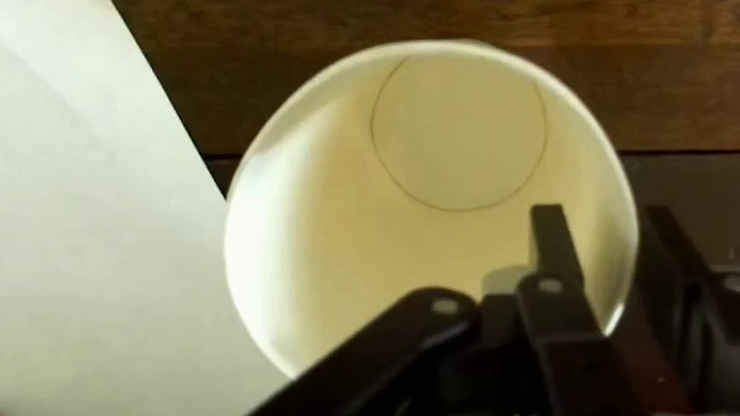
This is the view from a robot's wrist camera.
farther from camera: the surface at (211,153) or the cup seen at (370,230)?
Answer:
surface at (211,153)
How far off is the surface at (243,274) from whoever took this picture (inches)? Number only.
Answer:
6.7
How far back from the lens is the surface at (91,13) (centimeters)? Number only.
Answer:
26.3
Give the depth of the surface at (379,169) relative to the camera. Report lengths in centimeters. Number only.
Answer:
25.5
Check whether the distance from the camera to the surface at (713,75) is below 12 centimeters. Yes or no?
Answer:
no
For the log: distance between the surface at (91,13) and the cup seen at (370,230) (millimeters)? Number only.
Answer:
124
